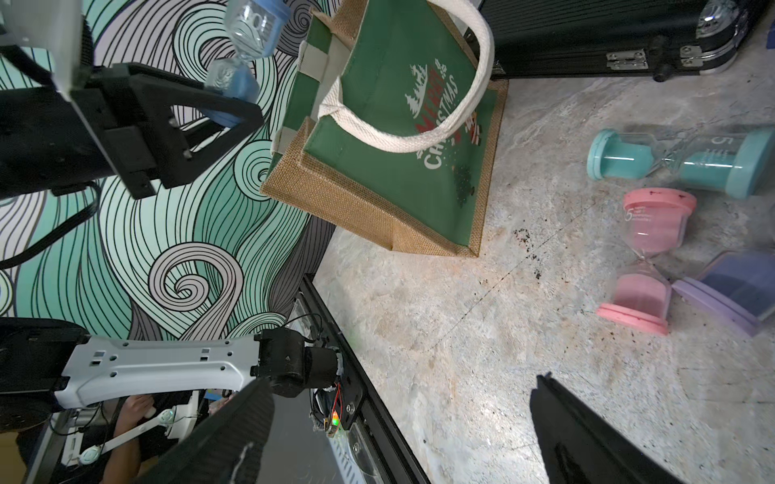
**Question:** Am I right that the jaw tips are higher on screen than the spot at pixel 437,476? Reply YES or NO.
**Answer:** YES.

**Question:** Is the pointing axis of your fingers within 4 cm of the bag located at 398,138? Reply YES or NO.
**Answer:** NO.

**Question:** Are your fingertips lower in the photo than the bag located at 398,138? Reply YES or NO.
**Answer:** YES.

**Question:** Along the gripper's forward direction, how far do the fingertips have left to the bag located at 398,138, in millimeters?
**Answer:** 168 mm.

